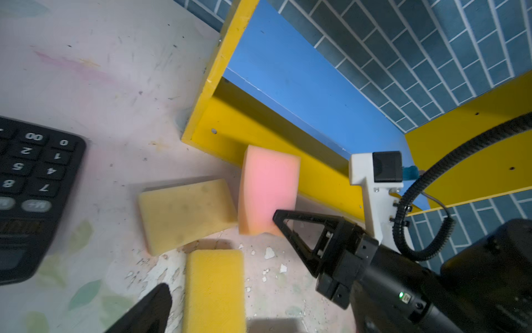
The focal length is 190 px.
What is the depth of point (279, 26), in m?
0.298
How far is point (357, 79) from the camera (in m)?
0.574
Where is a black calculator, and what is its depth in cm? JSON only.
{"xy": [41, 153], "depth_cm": 18.5}
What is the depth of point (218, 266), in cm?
23.2
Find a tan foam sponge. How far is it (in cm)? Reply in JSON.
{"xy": [187, 212], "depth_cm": 23.9}
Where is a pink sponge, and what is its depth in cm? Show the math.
Position in the image: (270, 169)
Edge pixels: (239, 188), (296, 196)
Size in the image = sqrt((296 - 239)**2 + (196 - 188)**2) = 58 px
Real size ~ 7.0 cm
Depth = focal length * real size / size in the image = 190 * 7.0 / 58 = 22.9 cm
